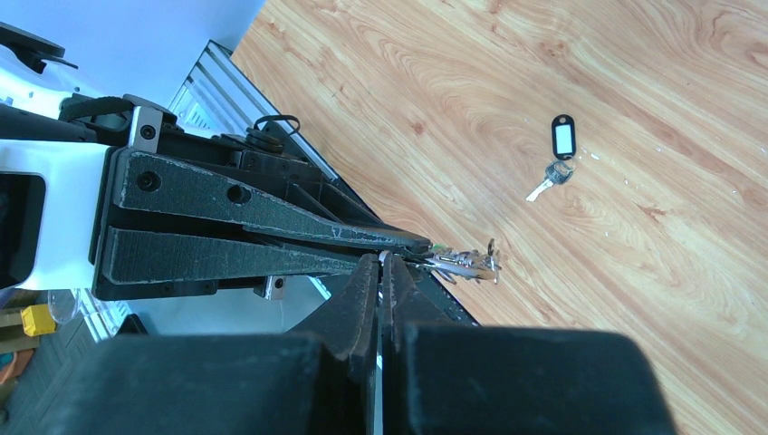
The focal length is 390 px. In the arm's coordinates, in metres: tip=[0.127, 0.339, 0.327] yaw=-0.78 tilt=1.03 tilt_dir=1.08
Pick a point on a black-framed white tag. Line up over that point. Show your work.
Black-framed white tag: pixel (562, 140)
Where the gripper would land: (500, 254)
Offset right in the image ≈ 0.069 m
Offset up in the image ≈ 0.118 m
Image right, in the arm's axes = (cos(yaw), sin(yaw)) = (cos(-0.78), sin(-0.78)) = (0.711, -0.703)
Image up, in the arm's axes = (-sin(yaw), cos(yaw)) = (0.703, 0.711)
Move = offset right · image right + offset up · image up = 0.069 · (0.711, -0.703) + 0.118 · (0.703, 0.711) = (0.132, 0.035) m
New position = tip + move = (0.127, 0.339) + (0.132, 0.035) = (0.259, 0.374) m
Distance to move = √(0.132² + 0.035²) = 0.137 m
Lined up before moving (within 0.02 m)? 0.137 ≥ 0.02, so no
